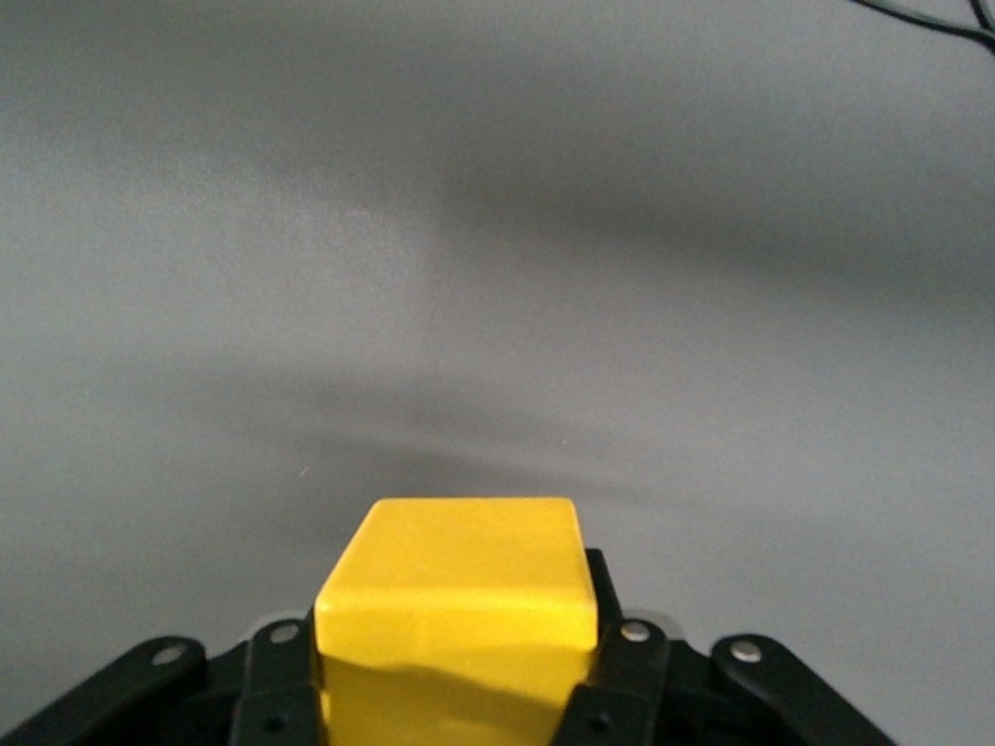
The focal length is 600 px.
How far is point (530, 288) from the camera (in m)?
0.306
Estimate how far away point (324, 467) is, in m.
0.323
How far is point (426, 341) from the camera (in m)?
0.313
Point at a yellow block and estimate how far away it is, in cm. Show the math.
Pixel: (457, 610)
Opposite edges: (316, 621), (596, 621)
Apparent size = 596 - 316 = 280 px
Real size: about 5.2 cm
Distance from the camera = focal length * real size / apparent size = 600 * 5.2 / 280 = 11.1 cm
